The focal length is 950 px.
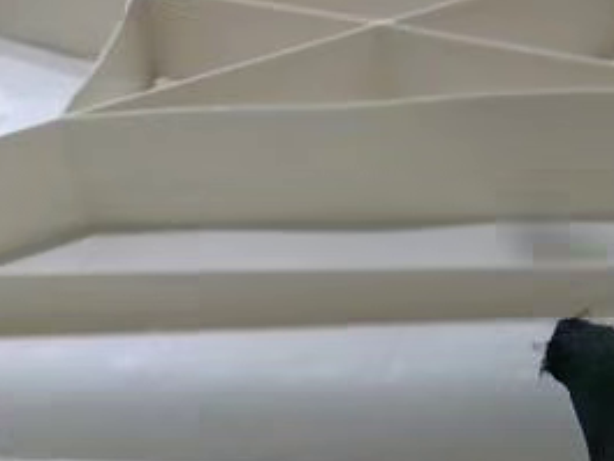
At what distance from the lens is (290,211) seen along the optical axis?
240mm

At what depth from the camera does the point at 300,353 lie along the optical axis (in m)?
0.145

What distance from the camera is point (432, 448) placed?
0.434 feet

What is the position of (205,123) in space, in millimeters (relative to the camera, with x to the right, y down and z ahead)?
(-26, -26, 235)

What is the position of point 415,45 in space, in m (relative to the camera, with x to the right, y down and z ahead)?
(0.029, -0.050, 0.261)

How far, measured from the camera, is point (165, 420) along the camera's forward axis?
0.139 m

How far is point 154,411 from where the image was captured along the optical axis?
0.460ft

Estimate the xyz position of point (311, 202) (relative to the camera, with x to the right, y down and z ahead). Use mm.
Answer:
(1, -7, 239)

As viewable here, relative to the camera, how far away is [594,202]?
232 millimetres

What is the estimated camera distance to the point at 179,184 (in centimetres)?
24.1

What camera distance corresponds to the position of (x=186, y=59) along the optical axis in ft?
1.040

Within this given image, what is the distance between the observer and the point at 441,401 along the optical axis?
0.442 feet

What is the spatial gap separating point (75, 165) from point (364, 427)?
0.431 feet

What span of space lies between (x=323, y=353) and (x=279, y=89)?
0.128 meters

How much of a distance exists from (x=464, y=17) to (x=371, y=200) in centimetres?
7.8
